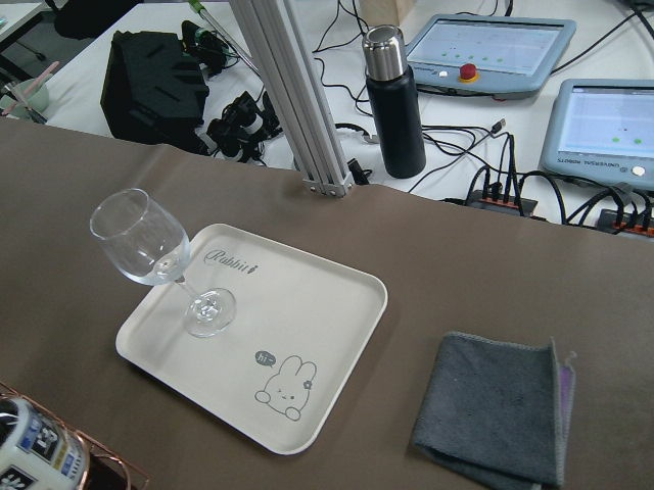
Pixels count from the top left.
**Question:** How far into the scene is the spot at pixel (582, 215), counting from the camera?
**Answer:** about 23.3 inches

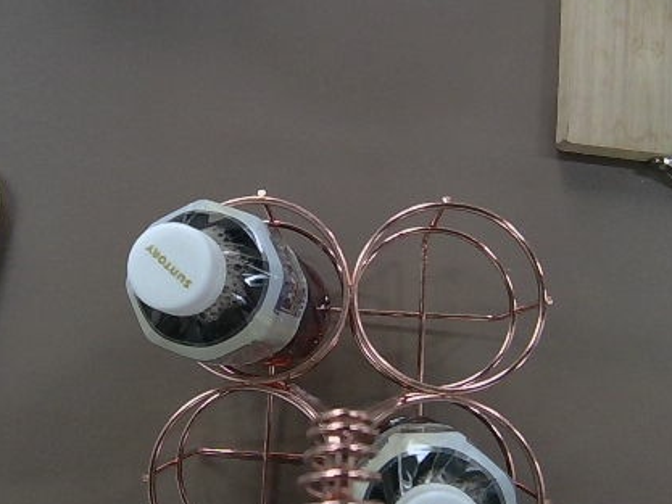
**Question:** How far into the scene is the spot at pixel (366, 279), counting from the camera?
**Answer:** about 18.8 inches

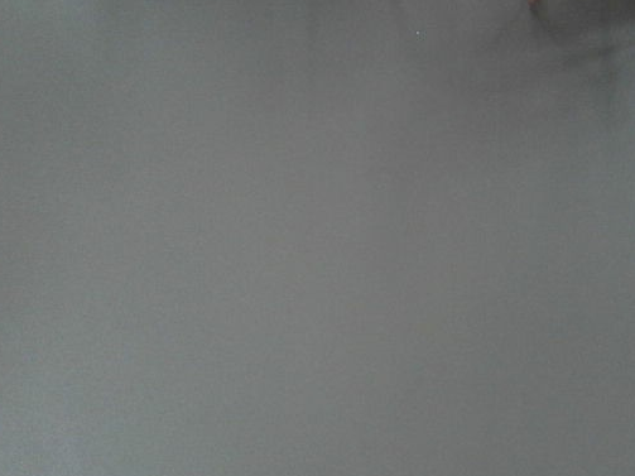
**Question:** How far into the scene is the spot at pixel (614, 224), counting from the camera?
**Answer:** about 14.1 inches

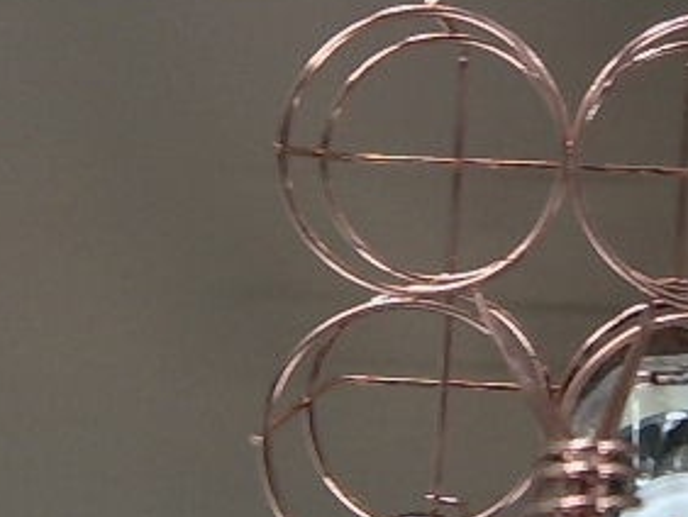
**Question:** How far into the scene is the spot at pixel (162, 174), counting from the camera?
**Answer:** about 23.0 inches

